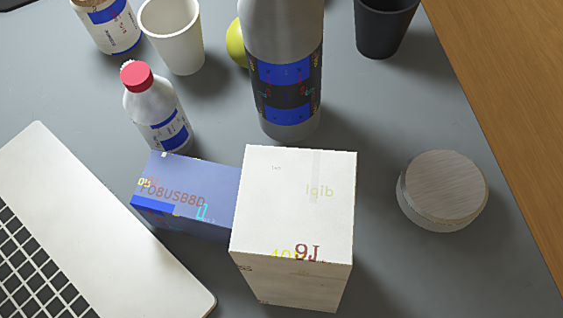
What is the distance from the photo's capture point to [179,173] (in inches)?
17.74

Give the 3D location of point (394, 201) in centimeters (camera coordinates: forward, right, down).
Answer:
(50.2, 12.2, 4.6)

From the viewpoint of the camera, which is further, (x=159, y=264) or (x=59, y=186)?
(x=59, y=186)

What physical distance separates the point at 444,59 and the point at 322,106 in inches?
6.52

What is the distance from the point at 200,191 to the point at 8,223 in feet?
0.812

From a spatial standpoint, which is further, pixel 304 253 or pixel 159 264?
pixel 159 264

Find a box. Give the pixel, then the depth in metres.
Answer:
(188, 196), 0.439 metres

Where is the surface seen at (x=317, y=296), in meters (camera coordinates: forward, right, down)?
(0.382, 0.030, 0.116)

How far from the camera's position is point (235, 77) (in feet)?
1.935

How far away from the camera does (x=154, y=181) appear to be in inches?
17.65

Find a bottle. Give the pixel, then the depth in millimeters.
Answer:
(156, 109), 454 millimeters

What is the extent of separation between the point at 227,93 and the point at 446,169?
278 mm

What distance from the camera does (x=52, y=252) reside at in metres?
0.483

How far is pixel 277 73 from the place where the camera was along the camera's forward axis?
0.421 meters

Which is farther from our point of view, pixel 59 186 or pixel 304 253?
pixel 59 186

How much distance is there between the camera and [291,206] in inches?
11.47

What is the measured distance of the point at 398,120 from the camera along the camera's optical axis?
0.547 metres

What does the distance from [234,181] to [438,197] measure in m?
0.205

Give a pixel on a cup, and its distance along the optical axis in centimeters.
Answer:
[171, 20], 57.7 centimeters

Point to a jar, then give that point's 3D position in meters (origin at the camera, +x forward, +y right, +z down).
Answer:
(103,9), at (0.541, -0.220, -0.186)

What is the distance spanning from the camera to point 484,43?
1526mm
